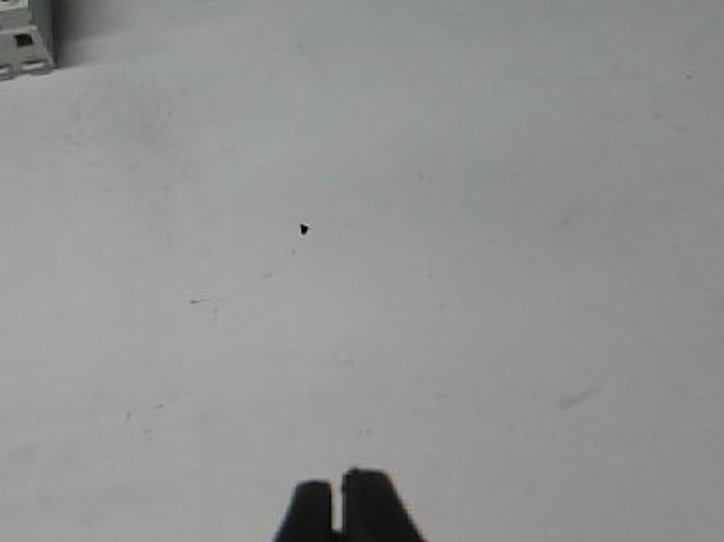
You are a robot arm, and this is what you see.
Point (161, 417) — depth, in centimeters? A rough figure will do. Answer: The range from the camera to point (161, 417) is 36 cm.
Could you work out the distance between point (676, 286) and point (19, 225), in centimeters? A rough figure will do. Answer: Going straight from point (676, 286) to point (19, 225) covers 29 cm.
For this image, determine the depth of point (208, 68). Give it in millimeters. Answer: The z-distance from the camera to point (208, 68) is 461 mm.
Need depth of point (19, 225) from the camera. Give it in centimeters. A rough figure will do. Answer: The estimated depth of point (19, 225) from the camera is 41 cm.
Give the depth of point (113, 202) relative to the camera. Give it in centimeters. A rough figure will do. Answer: The camera is separated from point (113, 202) by 42 cm.
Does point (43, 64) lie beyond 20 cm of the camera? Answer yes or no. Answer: Yes
